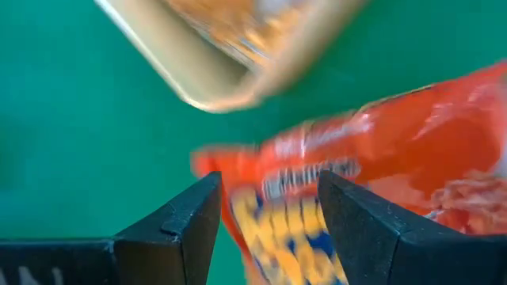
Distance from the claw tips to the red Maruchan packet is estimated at 6.0 cm.
